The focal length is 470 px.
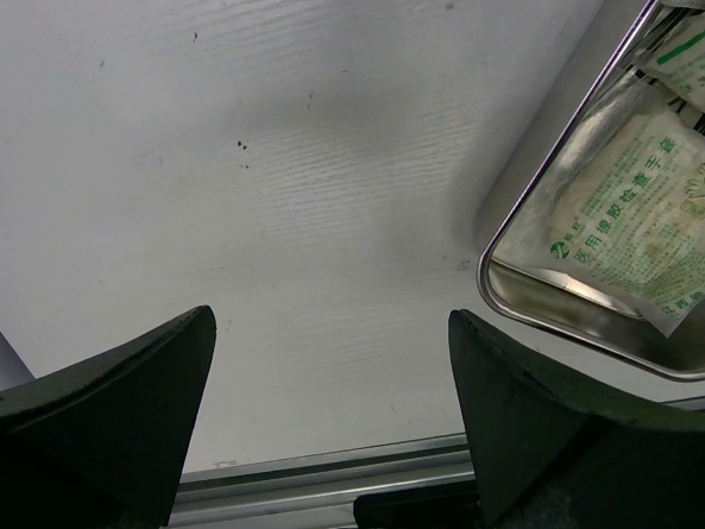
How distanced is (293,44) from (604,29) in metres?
0.132

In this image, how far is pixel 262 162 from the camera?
9.21 inches

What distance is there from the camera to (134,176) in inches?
9.32

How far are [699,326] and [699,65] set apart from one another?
146 mm

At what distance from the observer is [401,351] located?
294mm

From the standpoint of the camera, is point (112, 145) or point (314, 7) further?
point (112, 145)

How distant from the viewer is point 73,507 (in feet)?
0.243

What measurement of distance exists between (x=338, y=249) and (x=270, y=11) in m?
0.120

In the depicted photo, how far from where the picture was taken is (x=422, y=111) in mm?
222

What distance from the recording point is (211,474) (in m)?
0.355

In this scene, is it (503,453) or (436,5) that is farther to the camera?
(436,5)

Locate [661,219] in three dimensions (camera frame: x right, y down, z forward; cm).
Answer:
(14.3, -2.1, 21.5)

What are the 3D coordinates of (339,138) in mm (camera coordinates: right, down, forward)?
(-6, -61, 228)

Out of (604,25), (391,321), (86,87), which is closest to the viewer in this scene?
(604,25)

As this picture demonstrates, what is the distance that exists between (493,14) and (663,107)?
87mm

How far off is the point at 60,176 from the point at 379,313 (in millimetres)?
188

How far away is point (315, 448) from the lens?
339mm

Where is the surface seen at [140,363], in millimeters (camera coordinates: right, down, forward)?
(-44, 21, 97)

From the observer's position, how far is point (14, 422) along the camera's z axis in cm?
6.1

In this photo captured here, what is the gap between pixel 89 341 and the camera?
289 millimetres

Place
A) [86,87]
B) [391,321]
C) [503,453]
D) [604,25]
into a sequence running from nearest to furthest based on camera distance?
[503,453]
[604,25]
[86,87]
[391,321]

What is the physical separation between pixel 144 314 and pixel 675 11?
1.011 feet

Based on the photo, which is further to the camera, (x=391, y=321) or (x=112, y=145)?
(x=391, y=321)
